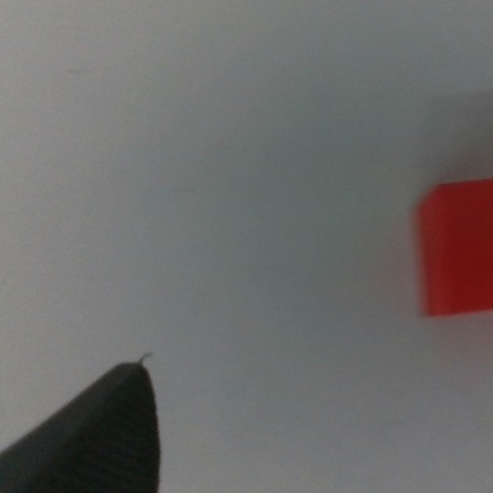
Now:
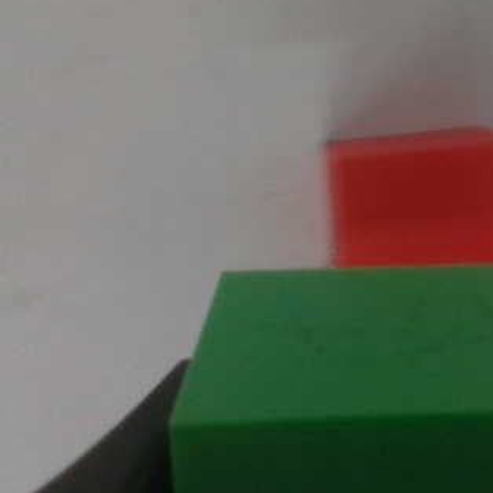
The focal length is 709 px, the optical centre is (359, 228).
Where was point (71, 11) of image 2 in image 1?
[403, 380]
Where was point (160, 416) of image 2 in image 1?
on the gripper
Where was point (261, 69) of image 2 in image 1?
out of view
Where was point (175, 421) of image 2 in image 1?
on the gripper
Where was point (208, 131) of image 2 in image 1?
out of view
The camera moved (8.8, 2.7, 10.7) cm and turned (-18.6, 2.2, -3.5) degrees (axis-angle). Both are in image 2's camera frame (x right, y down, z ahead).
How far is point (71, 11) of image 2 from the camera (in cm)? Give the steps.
In image 1: (403, 380)
Lens distortion: small
Corrected for the turn = (403, 380) rotated by (18.6, -2.2, 3.5) degrees = (373, 149)
Disparity in x = 373 - 71 = 302 px
Pixels from centre = 373 - 359 = 14 px
Depth = (focal length * move right - pixels from centre * move ahead) / disparity = (709 * 8.8 - 14 * 10.7) / 302 = (6239.2 - 149.8) / 302 = 6089.4 / 302 = 20.2 cm
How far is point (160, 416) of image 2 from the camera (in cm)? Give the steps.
In image 1: it moves with the camera, so can't triangulate
Depth ≈ 9.4 cm
